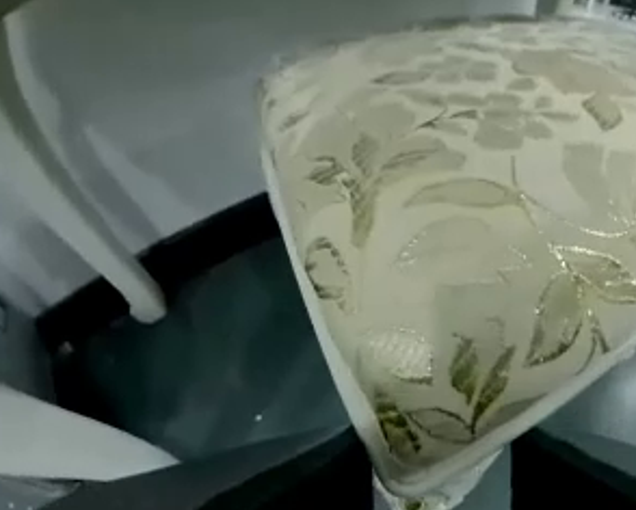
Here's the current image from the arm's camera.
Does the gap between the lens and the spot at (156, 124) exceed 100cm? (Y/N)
N
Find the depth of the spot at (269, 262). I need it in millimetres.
663mm or so.
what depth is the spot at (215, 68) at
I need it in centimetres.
I'd estimate 49.6cm.
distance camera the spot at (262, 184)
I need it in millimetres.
Close to 649mm.
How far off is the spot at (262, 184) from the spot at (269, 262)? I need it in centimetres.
14.8cm
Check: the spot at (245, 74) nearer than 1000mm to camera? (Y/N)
Y
